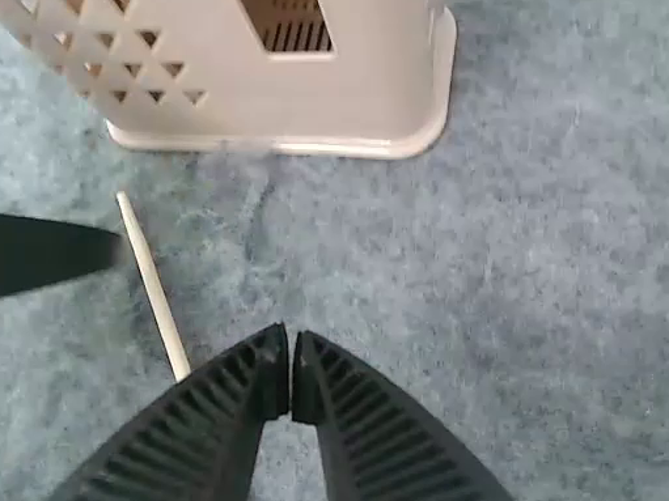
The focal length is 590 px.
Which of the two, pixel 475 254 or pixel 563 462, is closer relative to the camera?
pixel 563 462

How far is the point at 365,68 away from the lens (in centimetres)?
17.1

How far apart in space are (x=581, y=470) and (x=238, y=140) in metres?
0.158

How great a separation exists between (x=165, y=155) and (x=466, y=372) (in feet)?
0.464

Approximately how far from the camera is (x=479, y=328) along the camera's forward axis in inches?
7.28

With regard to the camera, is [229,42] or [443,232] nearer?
[229,42]

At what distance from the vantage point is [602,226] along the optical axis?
7.37 inches

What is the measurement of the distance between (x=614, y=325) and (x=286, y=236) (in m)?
0.109

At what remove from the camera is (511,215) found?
0.640 feet

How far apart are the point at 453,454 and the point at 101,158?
0.654 ft

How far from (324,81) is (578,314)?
105 mm

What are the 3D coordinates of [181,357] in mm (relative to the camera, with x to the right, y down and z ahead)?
(-52, 37, 202)

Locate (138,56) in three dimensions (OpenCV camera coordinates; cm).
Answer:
(-6.2, -6.1, 18.5)

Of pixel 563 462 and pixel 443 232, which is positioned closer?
pixel 563 462

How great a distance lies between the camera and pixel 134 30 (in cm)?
17.3

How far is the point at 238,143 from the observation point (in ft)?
0.732

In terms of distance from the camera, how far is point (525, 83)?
210 millimetres

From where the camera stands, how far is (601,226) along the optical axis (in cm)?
18.7

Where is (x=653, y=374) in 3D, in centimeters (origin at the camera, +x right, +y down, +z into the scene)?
(9.1, 3.5, 17.0)

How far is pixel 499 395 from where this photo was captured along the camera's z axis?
0.582ft

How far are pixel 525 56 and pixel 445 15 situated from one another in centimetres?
3.3
